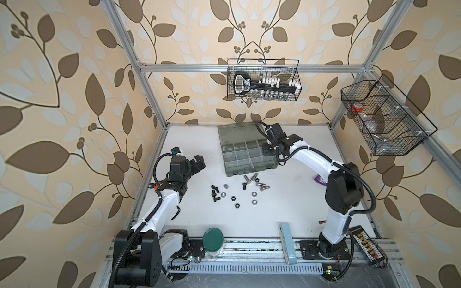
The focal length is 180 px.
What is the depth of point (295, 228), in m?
0.815
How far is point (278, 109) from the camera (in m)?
1.172
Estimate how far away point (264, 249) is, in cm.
76.4
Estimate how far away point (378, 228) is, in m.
0.854
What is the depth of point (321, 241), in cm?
67.2
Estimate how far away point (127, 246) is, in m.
0.392
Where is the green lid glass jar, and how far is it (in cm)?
(213, 239), 68.6 cm
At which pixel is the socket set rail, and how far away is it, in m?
(263, 88), 0.858 m
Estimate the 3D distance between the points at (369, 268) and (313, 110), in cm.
84.9
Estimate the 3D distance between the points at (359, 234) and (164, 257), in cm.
79.3
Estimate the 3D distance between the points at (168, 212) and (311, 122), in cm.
109.0
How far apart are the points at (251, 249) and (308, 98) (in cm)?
89.6
